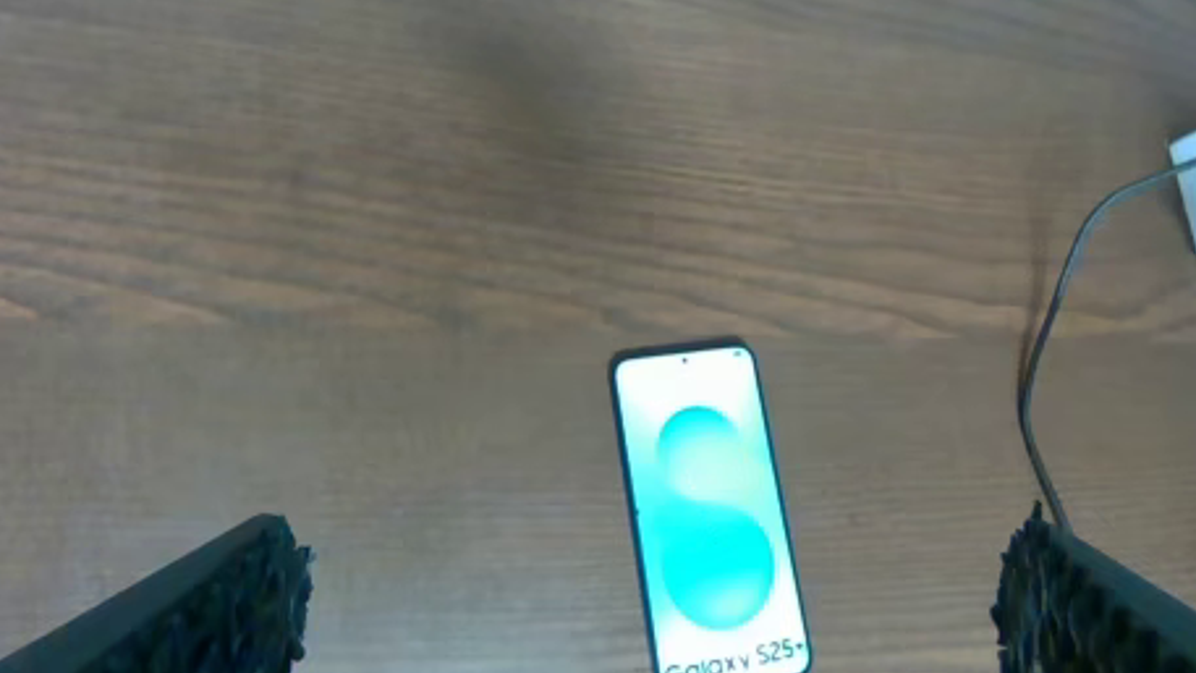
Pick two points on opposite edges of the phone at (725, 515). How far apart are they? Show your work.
Real size ≈ 7.4 cm
Endpoints: (633, 531), (783, 506)
Size in the image = sqrt((783 - 633)^2 + (531 - 506)^2) = 152 px
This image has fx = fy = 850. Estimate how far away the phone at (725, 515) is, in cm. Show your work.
Distance from the camera = focal length * real size / size in the image = 850 * 7.4 / 152 = 41.4 cm
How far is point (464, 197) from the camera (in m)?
0.420
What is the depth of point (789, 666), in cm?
39.2
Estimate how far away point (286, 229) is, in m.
0.389
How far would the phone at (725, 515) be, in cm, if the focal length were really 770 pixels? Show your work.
Distance from the camera = focal length * real size / size in the image = 770 * 7.4 / 152 = 37.5 cm
